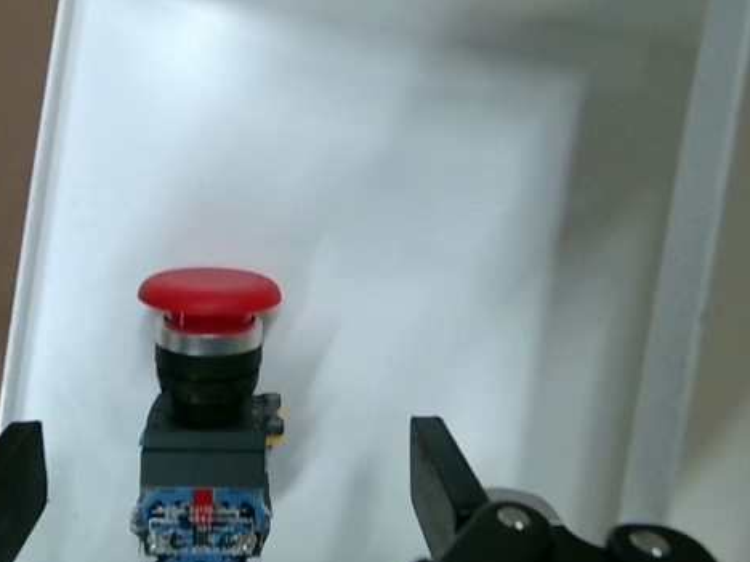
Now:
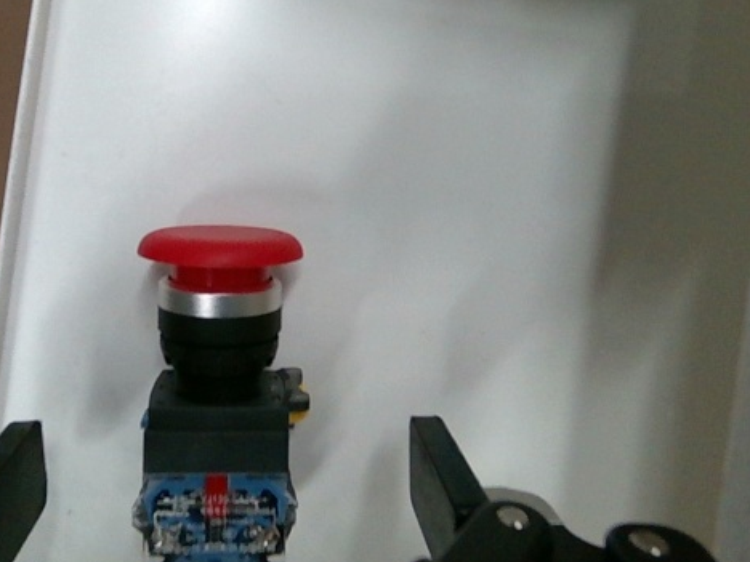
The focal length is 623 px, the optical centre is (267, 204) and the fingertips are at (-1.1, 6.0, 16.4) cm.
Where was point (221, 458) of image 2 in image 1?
[207, 475]
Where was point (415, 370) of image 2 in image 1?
[385, 392]
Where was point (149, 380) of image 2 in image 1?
[147, 403]
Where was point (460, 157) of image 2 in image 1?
[429, 201]
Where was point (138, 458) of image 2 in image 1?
[136, 472]
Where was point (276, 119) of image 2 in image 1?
[263, 172]
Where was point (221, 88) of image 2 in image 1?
[214, 146]
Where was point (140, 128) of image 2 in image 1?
[141, 180]
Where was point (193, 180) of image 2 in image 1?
[188, 225]
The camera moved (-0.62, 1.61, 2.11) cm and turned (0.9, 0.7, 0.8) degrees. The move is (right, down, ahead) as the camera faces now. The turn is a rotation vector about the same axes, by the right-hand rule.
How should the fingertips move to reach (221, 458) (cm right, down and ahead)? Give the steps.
In image 1: (207, 475)
Lens distortion: small
Corrected for the turn = (207, 475) rotated by (-0.9, -0.7, -0.8) degrees = (203, 488)
Disparity in y = 488 - 458 = 30 px
Pixels from centre = 488 - 204 = 284 px
Depth = (focal length · move down - pixels from centre · move ahead) / disparity = (623 · 1.61 - 284 · 2.11) / 30 = (1003.03 - 599.24) / 30 = 403.79 / 30 = 13.5 cm
Right of the camera = (x - centre x) · depth / focal length = (221 - 267) · 13.5 / 623 = -1.0 cm
Down from the camera = (y - centre y) · depth / focal length = (458 - 204) · 13.5 / 623 = 5.5 cm
From the fingertips = (right, down, depth) - fingertips = (-1.0, 5.5, 13.5) - (-1.1, 6.0, 16.4) = (0.1, -0.5, -2.9) cm
Between the fingers? maybe
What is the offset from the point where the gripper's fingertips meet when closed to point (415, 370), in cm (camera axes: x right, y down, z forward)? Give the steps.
In image 1: (385, 392)
Lens distortion: small
Corrected for the turn = (385, 392) rotated by (-0.9, -0.7, -0.8) degrees = (380, 401)
Disparity in x = 380 - 415 = -35 px
Pixels from centre = 380 - 267 = 113 px
Depth = (focal length · move right - pixels from centre · move ahead) / disparity = (623 · (-0.62) - 113 · 2.11) / (-35) = (-386.26 - 238.43) / (-35) = -624.69 / (-35) = 17.8 cm
Right of the camera = (x - centre x) · depth / focal length = (415 - 267) · 17.8 / 623 = 4.2 cm
Down from the camera = (y - centre y) · depth / focal length = (370 - 204) · 17.8 / 623 = 4.7 cm
From the fingertips = (right, down, depth) - fingertips = (4.2, 4.7, 17.8) - (-1.1, 6.0, 16.4) = (5.3, -1.3, 1.4) cm
Between the fingers? no
